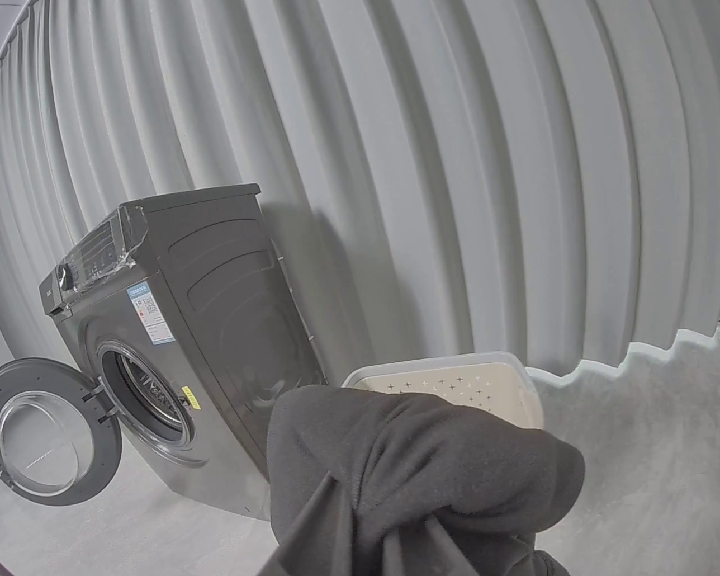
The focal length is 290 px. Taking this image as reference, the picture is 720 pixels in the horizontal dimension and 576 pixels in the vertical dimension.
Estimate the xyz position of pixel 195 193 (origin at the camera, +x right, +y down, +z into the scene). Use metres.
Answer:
(-0.333, -0.197, 0.535)

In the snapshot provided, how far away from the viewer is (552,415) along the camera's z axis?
74.0 cm

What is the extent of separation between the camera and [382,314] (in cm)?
94.6

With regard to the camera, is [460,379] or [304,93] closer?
[460,379]

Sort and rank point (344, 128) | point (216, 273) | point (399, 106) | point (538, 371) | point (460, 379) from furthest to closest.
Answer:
point (538, 371) → point (344, 128) → point (399, 106) → point (460, 379) → point (216, 273)

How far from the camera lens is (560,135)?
633mm

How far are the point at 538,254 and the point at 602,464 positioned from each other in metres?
0.61

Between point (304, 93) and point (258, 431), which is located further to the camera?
point (304, 93)

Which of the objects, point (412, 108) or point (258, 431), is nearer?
point (258, 431)

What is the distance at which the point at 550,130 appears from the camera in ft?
2.06

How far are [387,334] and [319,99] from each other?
0.76 metres

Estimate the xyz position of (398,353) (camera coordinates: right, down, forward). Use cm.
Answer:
(13.7, 22.9, 99.6)

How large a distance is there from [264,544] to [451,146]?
1.21 meters

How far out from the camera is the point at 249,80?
77.3 centimetres

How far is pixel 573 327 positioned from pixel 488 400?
446mm

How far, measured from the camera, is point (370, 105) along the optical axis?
0.76 metres

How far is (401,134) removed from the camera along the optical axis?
2.377 ft

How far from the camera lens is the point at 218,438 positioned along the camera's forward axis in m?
0.52

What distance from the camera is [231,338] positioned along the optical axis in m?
0.56

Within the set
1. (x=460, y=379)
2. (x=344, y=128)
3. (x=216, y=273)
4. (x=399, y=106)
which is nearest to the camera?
(x=216, y=273)

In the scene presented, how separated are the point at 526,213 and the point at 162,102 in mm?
1321

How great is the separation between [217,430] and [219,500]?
1.327 feet

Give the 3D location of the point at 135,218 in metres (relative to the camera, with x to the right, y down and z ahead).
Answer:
(-0.363, -0.120, 0.397)
